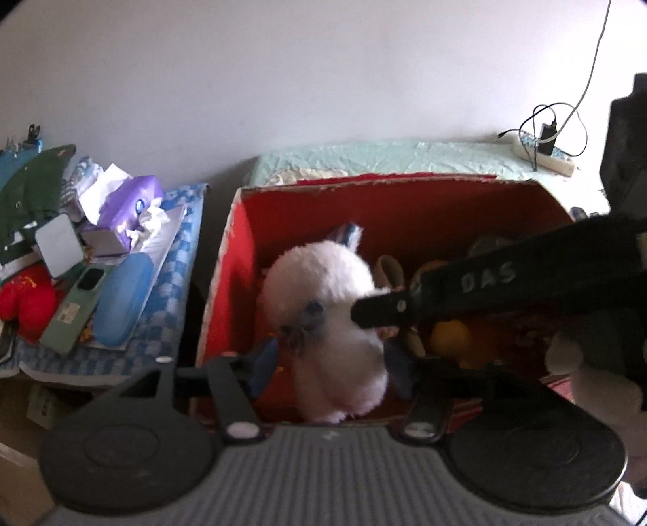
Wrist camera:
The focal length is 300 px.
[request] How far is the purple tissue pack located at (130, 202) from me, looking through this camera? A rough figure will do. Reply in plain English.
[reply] The purple tissue pack located at (130, 202) sits 40cm from the camera.
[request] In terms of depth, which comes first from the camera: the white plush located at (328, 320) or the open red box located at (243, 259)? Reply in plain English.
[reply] Of the two, the white plush located at (328, 320) and the open red box located at (243, 259), the one nearest the camera is the white plush.
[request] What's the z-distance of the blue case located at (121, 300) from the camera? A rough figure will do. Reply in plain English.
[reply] The distance from the camera to the blue case located at (121, 300) is 30cm.
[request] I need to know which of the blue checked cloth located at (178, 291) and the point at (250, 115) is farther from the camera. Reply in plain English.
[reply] Measured from the camera, the farther of the blue checked cloth located at (178, 291) and the point at (250, 115) is the point at (250, 115).
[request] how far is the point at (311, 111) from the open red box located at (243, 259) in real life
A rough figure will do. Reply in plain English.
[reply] The segment joining the open red box located at (243, 259) and the point at (311, 111) has a length of 44cm.
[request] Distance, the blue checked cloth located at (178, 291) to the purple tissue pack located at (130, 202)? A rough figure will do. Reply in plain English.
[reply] Going straight from the blue checked cloth located at (178, 291) to the purple tissue pack located at (130, 202) covers 19cm.
